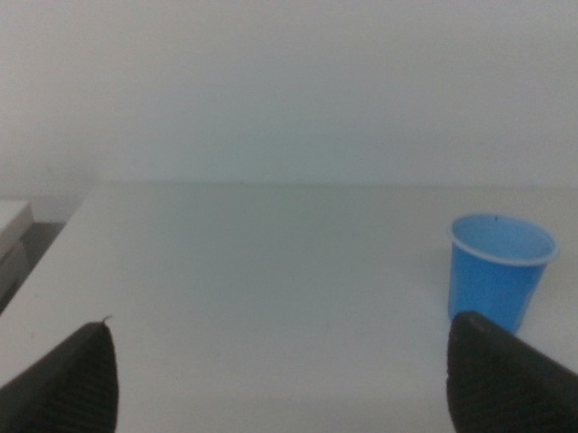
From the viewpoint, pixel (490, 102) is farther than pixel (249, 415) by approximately twenty-nine centimetres.
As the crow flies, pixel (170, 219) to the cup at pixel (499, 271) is thirty-two centimetres.
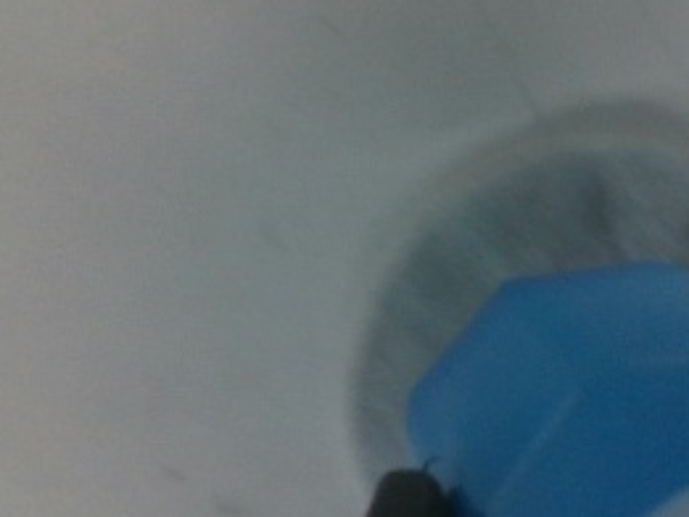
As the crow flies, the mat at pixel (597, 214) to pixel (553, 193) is one centimetre.
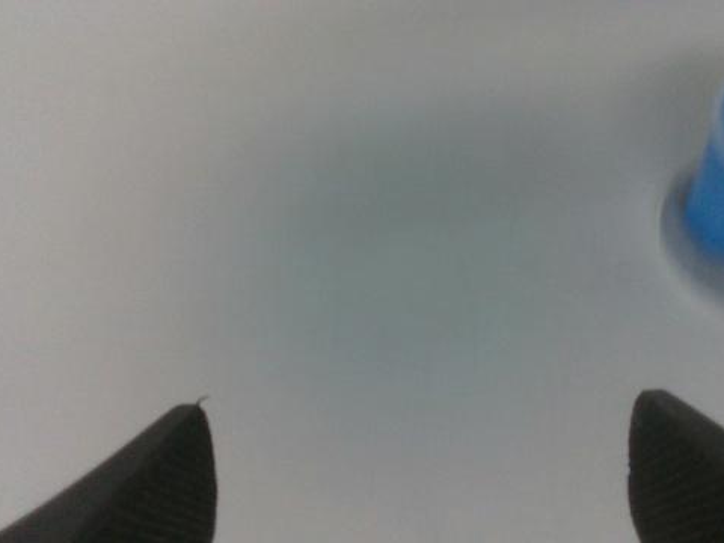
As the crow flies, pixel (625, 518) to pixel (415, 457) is ten centimetres.
